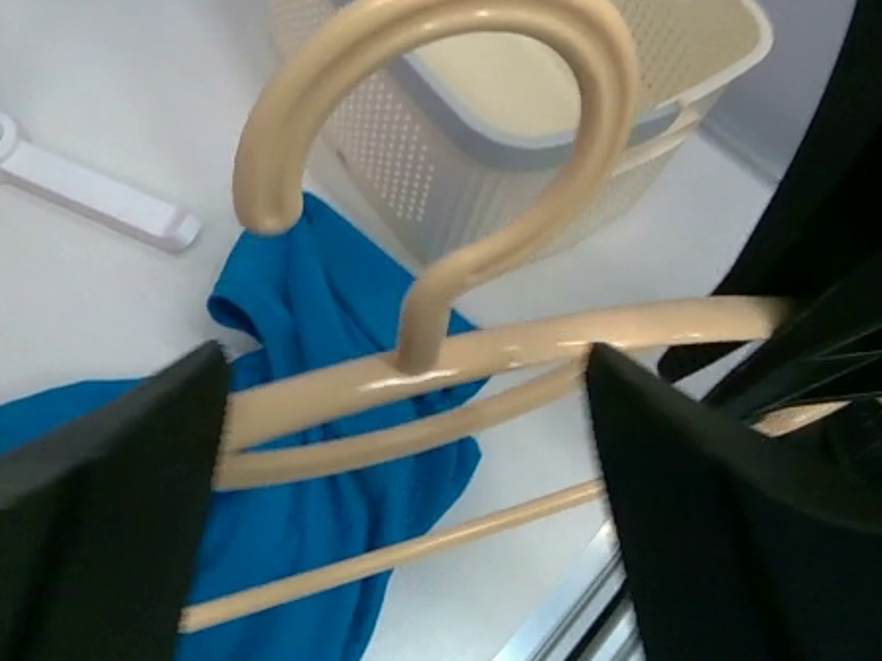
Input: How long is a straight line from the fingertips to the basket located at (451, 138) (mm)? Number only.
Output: 325
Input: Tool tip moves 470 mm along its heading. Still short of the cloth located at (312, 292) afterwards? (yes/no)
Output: No.
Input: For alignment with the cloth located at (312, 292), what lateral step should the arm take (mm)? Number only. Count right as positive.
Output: -72
